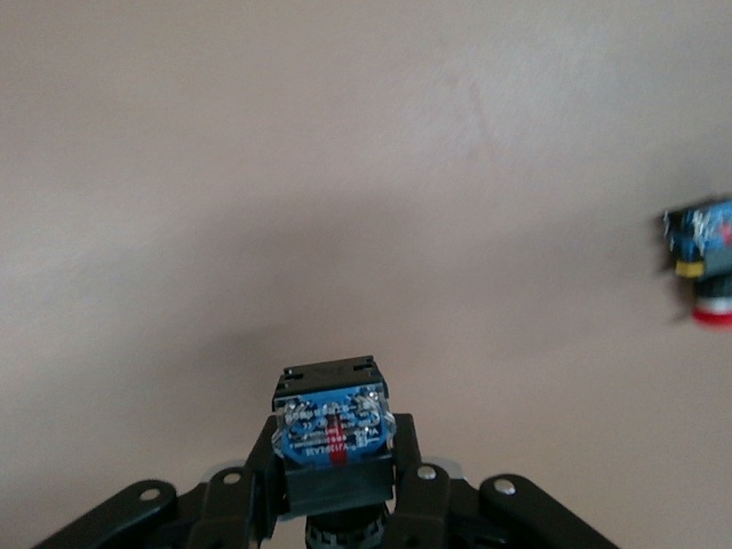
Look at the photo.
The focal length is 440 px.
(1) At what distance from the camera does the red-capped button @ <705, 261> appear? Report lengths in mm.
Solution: 259 mm
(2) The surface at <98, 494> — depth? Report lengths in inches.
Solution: 12.8 in
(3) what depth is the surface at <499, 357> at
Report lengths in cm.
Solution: 30.3 cm
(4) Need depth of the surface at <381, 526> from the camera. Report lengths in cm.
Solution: 13.6 cm
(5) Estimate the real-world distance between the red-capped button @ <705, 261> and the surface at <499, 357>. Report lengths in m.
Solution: 0.134 m
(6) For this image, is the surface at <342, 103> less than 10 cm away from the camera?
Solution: no
